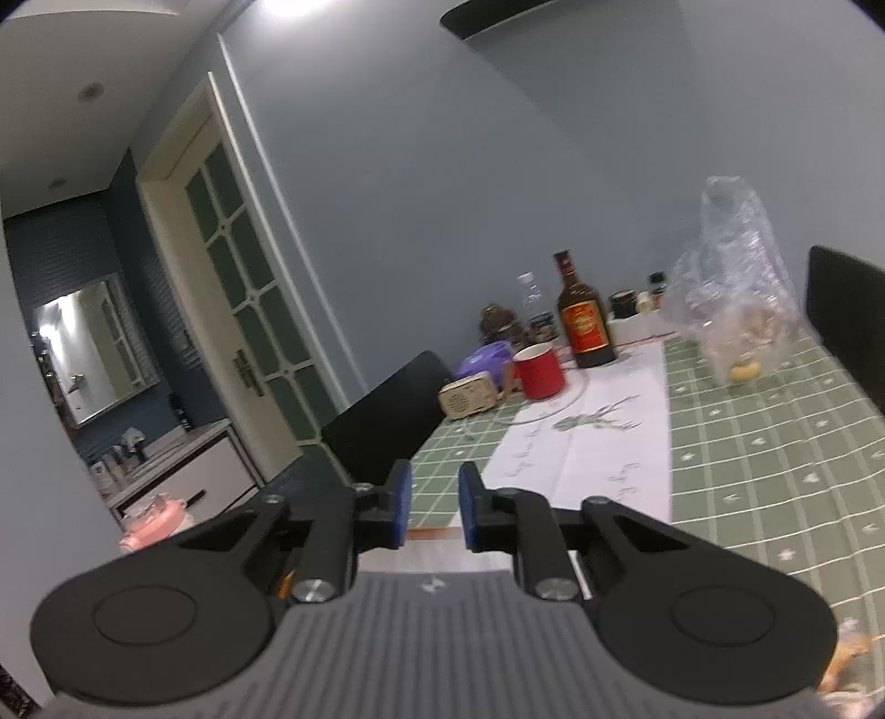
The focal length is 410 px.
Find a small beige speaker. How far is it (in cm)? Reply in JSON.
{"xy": [468, 396], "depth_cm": 84.6}
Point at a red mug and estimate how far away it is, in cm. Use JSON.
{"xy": [539, 370], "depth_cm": 76.3}
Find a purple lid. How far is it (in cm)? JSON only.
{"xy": [487, 357], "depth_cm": 86.9}
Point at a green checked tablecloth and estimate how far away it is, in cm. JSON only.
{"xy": [775, 442], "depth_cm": 36.1}
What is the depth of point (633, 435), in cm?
53.6
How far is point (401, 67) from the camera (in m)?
0.872
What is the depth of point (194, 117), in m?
1.250
